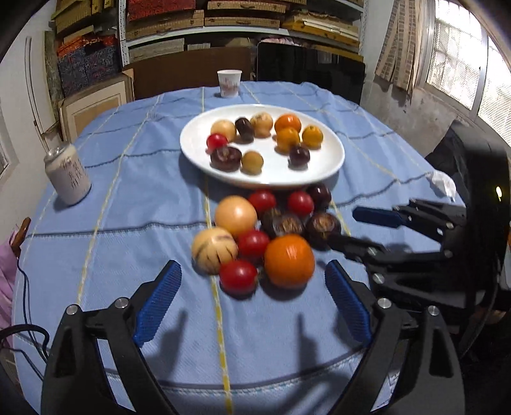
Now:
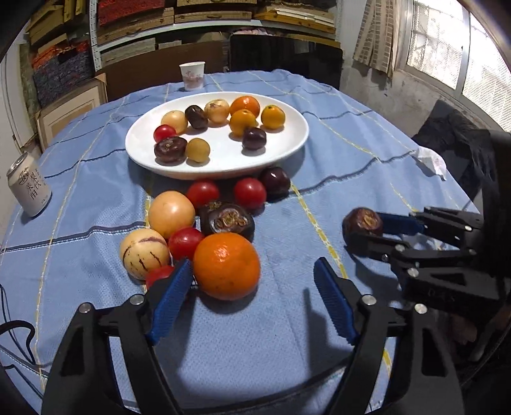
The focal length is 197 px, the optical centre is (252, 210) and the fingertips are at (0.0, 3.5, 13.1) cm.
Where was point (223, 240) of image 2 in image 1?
[291, 241]
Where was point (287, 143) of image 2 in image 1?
[327, 163]
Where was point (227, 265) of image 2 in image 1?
[296, 260]
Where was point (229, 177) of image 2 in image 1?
[283, 189]
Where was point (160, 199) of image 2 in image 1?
[227, 203]
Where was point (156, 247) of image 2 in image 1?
[230, 244]
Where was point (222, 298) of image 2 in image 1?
[286, 287]
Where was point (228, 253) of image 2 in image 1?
[296, 252]
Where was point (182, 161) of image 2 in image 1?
[236, 169]
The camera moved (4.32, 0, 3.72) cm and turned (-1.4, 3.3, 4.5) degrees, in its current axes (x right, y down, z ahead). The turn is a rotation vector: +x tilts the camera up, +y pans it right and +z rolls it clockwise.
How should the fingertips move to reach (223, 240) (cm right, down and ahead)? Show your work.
Match in image 1: (291, 241)
Lens distortion: small
With the camera's turn undone = (291, 241) rotated by (1.4, -3.3, -4.5) degrees = (281, 233)
Parallax in x = 281 − 223 = 58 px
Pixels from centre = 281 − 252 = 29 px
Depth = (focal length × move right − pixels from centre × move ahead) ÷ parallax = (197 × 4.32 − 29 × 3.72) ÷ 58 = (851.04 − 107.88) ÷ 58 = 743.16 ÷ 58 = 12.8 cm
Right of the camera = (x − centre x) × depth ÷ focal length = (223 − 252) × 12.8 ÷ 197 = -1.9 cm
Down from the camera = (y − centre y) × depth ÷ focal length = (240 − 210) × 12.8 ÷ 197 = 1.9 cm
From the fingertips = (right, down, depth) − fingertips = (-1.9, 1.9, 12.8) − (0.0, 3.5, 13.1) = (-1.9, -1.6, -0.3) cm
Between the fingers? maybe
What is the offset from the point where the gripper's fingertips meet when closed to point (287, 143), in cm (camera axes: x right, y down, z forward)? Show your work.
Match in image 1: (327, 163)
Lens distortion: too large to triangulate
Estimated depth ≈ 25.2 cm
Right of the camera ≈ 4.7 cm
Down from the camera ≈ -9.1 cm
From the fingertips = (right, down, depth) − fingertips = (4.7, -9.1, 25.2) − (0.0, 3.5, 13.1) = (4.7, -12.6, 12.1) cm
Between the fingers? no
